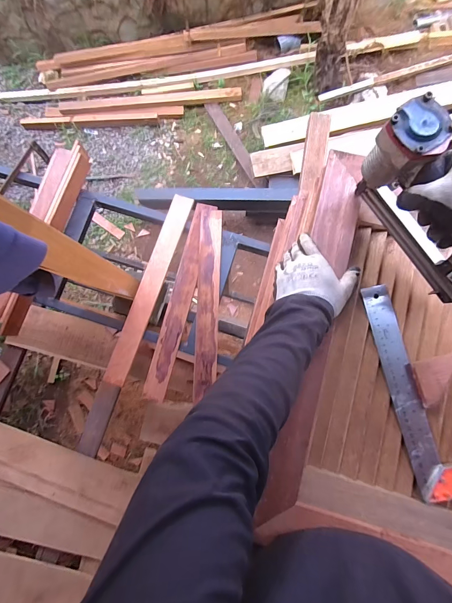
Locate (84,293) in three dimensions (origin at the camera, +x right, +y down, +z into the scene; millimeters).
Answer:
(-981, -59, 2041)

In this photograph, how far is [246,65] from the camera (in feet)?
6.89

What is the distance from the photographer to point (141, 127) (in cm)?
214.7

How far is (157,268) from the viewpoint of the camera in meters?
0.93

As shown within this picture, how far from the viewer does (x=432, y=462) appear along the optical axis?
0.44 meters

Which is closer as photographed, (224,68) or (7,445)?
(7,445)

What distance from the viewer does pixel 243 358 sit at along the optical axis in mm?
347

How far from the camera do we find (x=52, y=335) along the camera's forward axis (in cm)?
128.1

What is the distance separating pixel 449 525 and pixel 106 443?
1.90 metres

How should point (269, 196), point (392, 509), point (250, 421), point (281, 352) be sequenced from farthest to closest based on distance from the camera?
1. point (269, 196)
2. point (392, 509)
3. point (281, 352)
4. point (250, 421)

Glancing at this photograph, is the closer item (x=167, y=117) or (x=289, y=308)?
(x=289, y=308)

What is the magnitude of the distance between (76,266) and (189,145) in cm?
189.2

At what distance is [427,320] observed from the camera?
1.554 ft

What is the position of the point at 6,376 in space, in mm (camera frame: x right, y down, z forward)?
(-956, 324, 1282)

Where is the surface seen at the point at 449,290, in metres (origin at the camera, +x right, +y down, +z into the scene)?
(0.302, -0.015, 0.417)

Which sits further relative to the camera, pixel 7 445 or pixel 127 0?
pixel 127 0

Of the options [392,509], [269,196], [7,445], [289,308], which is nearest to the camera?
[289,308]

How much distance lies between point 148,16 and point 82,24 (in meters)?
0.45

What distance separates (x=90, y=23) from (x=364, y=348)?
2.70 meters

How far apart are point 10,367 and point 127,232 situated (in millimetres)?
1139

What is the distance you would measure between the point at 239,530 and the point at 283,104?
8.158 feet

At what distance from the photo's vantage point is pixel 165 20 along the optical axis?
6.547ft

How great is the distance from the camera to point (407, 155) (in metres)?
0.32
